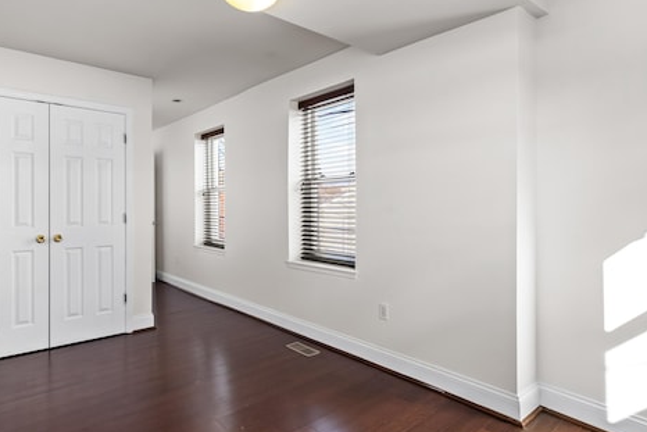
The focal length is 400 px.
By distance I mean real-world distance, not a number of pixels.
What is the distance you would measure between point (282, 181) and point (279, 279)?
0.99 m

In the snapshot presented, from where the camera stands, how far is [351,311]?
11.0 ft

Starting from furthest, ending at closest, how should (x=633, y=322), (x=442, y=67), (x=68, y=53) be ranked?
(x=68, y=53)
(x=442, y=67)
(x=633, y=322)

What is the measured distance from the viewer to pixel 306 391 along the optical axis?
268 cm

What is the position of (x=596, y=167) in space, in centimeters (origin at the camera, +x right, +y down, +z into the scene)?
(147, -27, 234)

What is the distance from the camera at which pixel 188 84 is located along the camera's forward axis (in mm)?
4106

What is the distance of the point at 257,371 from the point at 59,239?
2110 millimetres

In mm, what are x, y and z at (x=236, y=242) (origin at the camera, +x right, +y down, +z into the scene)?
(-1023, 306, 4556)

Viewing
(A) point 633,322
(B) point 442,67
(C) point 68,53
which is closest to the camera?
(A) point 633,322

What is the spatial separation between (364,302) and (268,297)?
4.20 feet

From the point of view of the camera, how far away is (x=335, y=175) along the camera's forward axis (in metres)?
3.62

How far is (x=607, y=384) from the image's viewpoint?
2320 millimetres

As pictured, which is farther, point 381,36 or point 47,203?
point 47,203

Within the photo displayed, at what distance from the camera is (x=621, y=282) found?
7.49 ft

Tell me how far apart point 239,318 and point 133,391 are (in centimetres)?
172

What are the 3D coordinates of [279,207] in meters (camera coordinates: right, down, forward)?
(-0.46, -0.08, 3.99)

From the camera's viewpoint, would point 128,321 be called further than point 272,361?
Yes

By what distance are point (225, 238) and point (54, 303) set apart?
6.29 feet

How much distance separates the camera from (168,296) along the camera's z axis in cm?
517

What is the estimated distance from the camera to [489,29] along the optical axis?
2.50m

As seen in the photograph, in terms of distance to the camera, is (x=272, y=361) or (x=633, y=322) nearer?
(x=633, y=322)

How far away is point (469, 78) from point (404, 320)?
66.3 inches

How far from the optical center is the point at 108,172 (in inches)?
142
